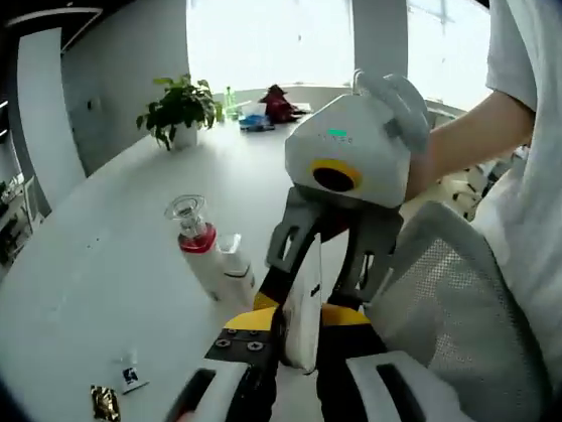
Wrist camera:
- The spot at pixel (302,173) — depth? Answer in a sentence.
- The spot at pixel (302,173) is at a depth of 12.4 centimeters.
- I want to know how far the red-collared bottle at (199,244) is from the camera. Answer in a sentence.
- The distance from the camera to the red-collared bottle at (199,244) comes out to 20.7 centimeters.
- Tell me the distance between the spot at pixel (333,252) and the spot at pixel (170,315). Answer in a sentence.
- The spot at pixel (170,315) lies at a distance from the spot at pixel (333,252) of about 28.3 centimeters.
- How much distance lies between the spot at pixel (434,265) and the spot at pixel (295,39), point to point? Answer in a sentence.
- A string stretched from the spot at pixel (434,265) to the spot at pixel (295,39) would measure 240.9 centimeters.
- The spot at pixel (295,39) closer than the spot at pixel (333,252)?
- No.
- From where this photo was taken, how far away is the spot at pixel (158,221)? Answer in a sentence.
- The spot at pixel (158,221) lies at roughly 44.8 centimeters from the camera.
- Let me check the distance from the spot at pixel (385,223) to the red-collared bottle at (199,244). Answer in a sentence.
- Taking depth into account, the spot at pixel (385,223) and the red-collared bottle at (199,244) are 17.3 centimeters apart.
